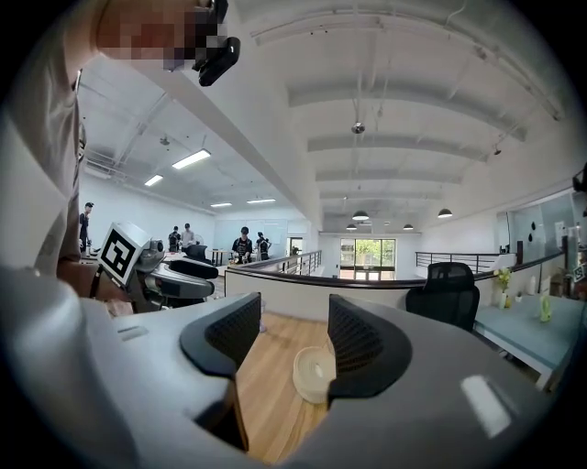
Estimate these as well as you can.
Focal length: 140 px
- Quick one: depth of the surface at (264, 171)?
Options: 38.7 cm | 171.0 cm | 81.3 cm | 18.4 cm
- 171.0 cm
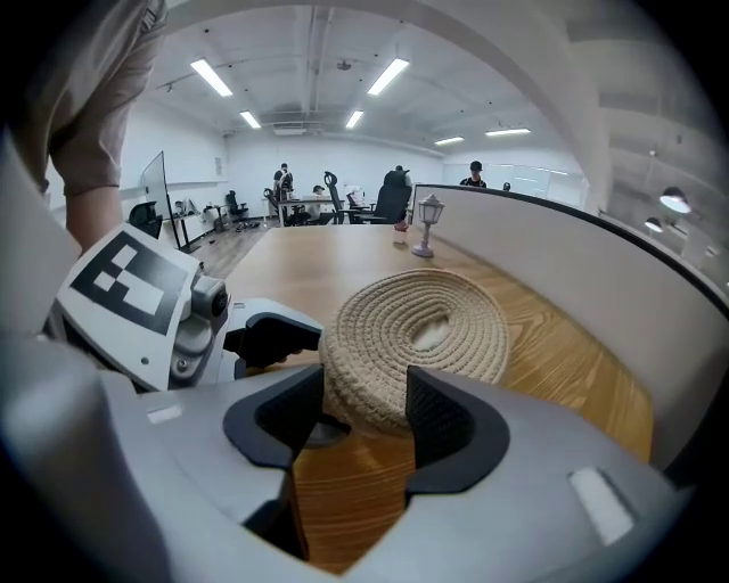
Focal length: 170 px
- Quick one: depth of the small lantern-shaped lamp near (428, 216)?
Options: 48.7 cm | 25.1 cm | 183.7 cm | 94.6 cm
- 48.7 cm
